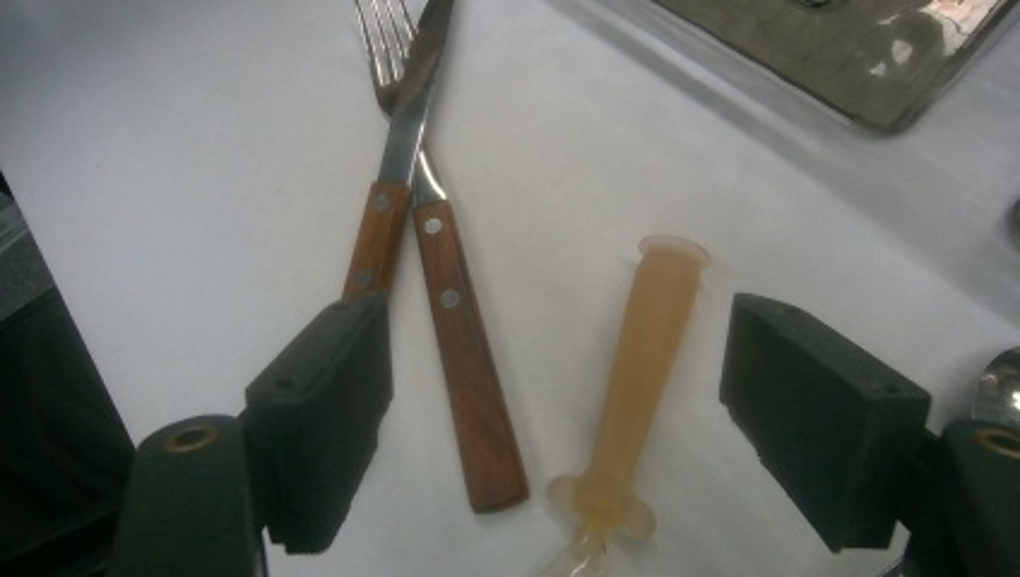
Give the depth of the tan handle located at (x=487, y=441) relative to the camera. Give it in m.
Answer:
0.143 metres
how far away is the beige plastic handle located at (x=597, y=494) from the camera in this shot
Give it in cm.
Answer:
13.5 centimetres
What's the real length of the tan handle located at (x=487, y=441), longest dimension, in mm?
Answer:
97 millimetres
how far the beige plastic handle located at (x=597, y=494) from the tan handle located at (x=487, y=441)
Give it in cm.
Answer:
3.2 centimetres
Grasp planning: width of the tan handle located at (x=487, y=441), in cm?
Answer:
1.4 centimetres
